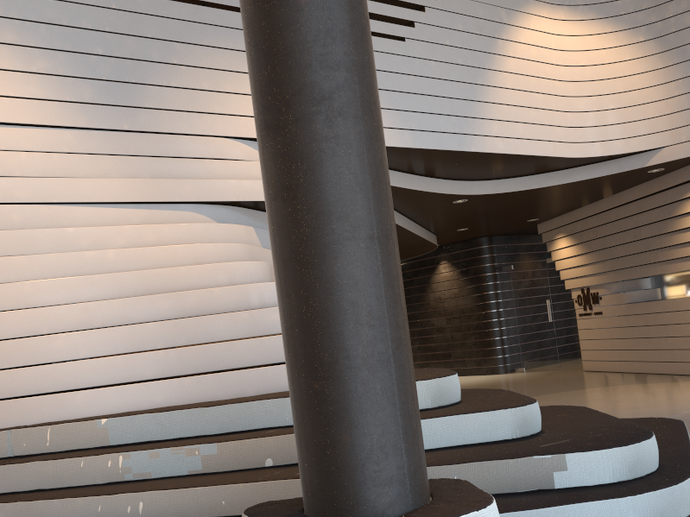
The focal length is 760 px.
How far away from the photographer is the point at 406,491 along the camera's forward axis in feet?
6.79

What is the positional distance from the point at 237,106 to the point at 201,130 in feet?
1.37

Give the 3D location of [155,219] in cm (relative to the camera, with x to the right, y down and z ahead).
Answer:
(-139, -28, 560)

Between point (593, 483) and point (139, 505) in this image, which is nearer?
point (593, 483)

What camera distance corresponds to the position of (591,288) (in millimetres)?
12855

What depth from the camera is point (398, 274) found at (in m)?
2.21

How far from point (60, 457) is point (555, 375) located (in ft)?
34.2

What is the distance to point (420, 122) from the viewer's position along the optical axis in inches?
299

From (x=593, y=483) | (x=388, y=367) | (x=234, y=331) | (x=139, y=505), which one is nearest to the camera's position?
(x=388, y=367)

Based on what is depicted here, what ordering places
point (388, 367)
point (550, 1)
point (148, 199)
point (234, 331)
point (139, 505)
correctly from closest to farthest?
point (388, 367) → point (139, 505) → point (234, 331) → point (148, 199) → point (550, 1)

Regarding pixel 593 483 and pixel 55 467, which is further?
pixel 55 467

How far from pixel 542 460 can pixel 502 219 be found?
375 inches

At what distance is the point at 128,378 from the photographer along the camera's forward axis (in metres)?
4.56

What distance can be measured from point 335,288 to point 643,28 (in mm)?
8520

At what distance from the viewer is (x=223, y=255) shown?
5.52m

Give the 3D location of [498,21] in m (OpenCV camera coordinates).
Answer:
(1.65, -2.54, 8.59)

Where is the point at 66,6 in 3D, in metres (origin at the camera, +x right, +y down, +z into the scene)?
(-1.96, -1.77, 5.47)

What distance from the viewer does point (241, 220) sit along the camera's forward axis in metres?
6.21

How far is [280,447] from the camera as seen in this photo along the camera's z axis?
393cm

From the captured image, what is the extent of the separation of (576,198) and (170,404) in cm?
833

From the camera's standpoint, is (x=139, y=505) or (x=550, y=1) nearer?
(x=139, y=505)

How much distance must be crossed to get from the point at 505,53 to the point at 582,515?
6328mm

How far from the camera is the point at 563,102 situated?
9142 millimetres
